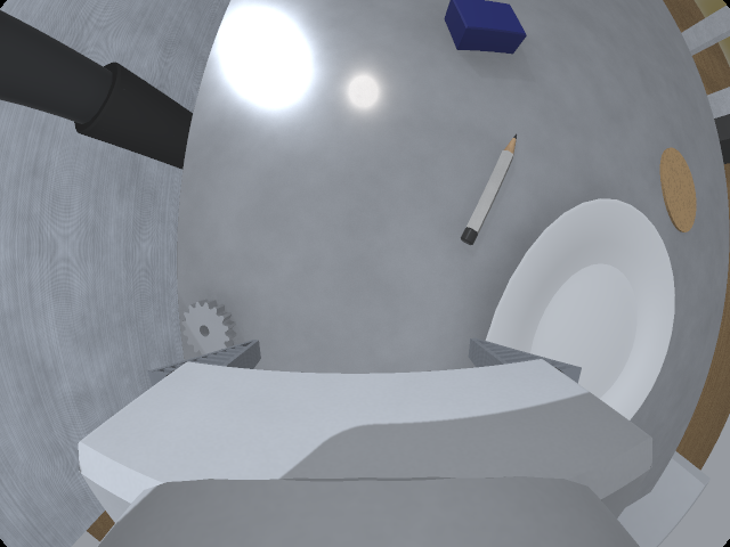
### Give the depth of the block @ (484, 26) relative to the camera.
0.138 m.

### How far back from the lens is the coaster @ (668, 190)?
0.168 m.

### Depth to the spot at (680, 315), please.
0.185 m.

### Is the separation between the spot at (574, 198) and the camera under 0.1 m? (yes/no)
No.

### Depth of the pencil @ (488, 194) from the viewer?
0.173 m.

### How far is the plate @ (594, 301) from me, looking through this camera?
0.183 m.

